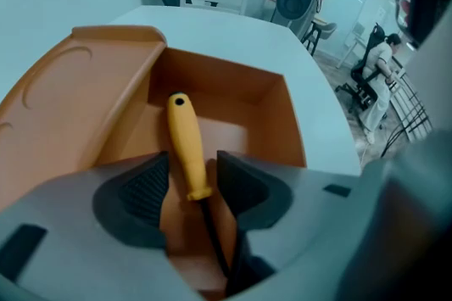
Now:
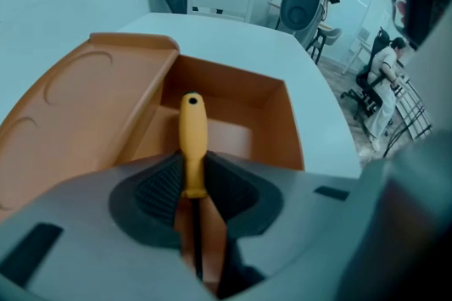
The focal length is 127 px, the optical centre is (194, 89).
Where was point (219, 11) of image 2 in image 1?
[213, 4]
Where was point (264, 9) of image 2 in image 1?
[259, 2]
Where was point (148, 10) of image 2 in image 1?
[140, 3]
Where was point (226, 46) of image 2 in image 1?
[220, 38]
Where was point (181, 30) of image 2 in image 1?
[172, 22]
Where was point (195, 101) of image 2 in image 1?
[182, 101]
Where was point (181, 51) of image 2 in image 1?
[168, 43]
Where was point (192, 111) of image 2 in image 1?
[179, 111]
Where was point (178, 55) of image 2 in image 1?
[165, 48]
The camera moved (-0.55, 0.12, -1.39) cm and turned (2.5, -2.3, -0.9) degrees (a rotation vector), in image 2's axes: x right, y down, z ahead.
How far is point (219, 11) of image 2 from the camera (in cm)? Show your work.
In image 1: (213, 4)
Lens distortion: too large to triangulate
Depth ~ 68.5 cm
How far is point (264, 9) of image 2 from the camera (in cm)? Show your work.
In image 1: (259, 2)
Lens distortion: too large to triangulate
Depth ~ 194.1 cm
